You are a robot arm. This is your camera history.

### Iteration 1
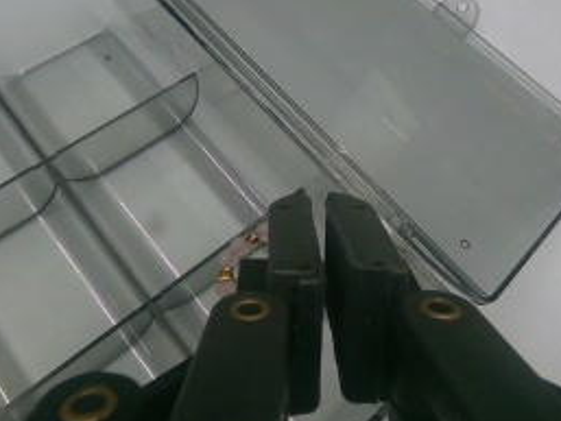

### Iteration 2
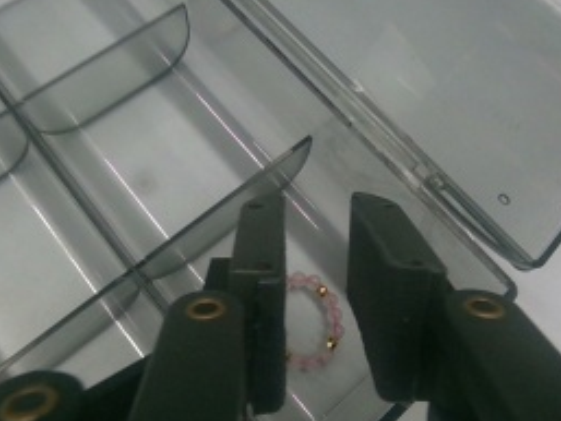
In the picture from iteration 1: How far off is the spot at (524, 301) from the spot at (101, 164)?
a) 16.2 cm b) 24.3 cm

a)

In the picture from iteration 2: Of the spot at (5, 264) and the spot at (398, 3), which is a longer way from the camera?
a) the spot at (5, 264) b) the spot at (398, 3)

b)

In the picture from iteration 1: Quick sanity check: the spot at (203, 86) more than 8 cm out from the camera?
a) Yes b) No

a)

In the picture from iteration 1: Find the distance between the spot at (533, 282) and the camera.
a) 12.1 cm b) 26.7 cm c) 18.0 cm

c)

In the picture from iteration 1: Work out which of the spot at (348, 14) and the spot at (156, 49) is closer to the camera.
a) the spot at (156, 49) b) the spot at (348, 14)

a)

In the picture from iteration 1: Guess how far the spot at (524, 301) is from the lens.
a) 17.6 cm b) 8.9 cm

a)

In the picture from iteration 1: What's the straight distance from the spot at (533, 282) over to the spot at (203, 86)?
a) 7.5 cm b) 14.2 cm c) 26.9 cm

b)

